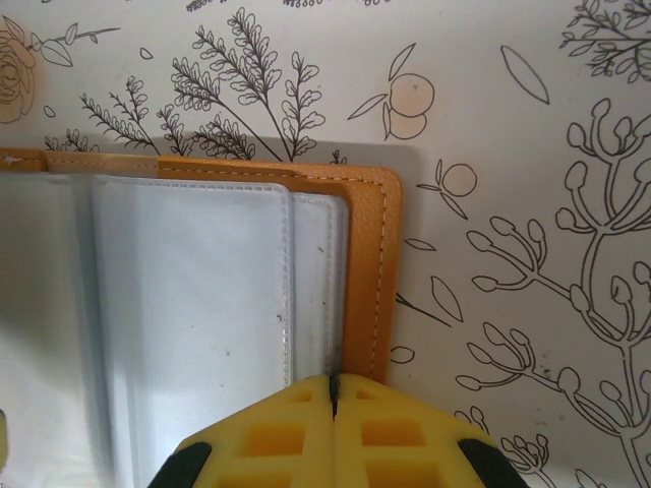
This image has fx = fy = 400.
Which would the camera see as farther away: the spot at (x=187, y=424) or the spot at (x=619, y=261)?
the spot at (x=187, y=424)

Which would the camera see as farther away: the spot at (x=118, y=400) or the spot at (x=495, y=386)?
the spot at (x=118, y=400)

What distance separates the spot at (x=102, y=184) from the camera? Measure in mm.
103 millimetres

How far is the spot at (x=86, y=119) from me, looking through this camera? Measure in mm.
110 millimetres

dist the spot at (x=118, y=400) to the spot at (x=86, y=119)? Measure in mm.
80 millimetres

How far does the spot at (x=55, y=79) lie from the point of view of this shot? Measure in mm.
111 millimetres

